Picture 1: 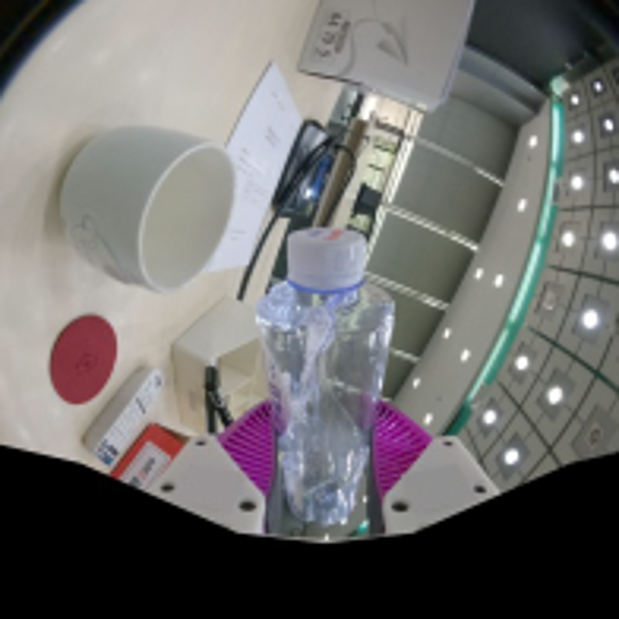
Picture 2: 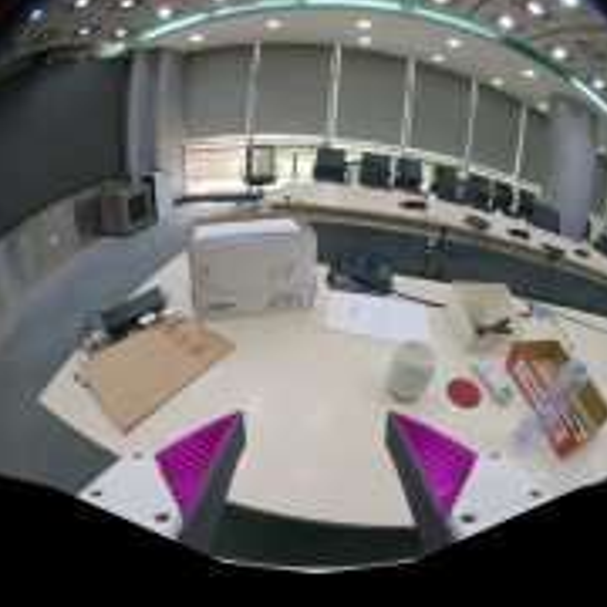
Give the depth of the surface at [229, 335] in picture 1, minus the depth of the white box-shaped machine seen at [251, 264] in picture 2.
-31.0cm
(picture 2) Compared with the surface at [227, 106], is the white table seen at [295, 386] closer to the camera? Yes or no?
yes
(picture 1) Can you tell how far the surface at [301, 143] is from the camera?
approx. 45.2cm
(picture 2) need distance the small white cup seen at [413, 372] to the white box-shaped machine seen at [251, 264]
approx. 43.8cm
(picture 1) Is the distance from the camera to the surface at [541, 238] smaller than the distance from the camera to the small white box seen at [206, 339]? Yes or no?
no
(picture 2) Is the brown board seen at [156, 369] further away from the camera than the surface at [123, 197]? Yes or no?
no
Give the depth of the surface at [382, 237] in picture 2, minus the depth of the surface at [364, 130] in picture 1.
88.7cm
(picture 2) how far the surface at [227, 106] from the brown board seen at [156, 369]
approx. 521.7cm
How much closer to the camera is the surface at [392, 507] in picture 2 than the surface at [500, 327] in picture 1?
257.1cm
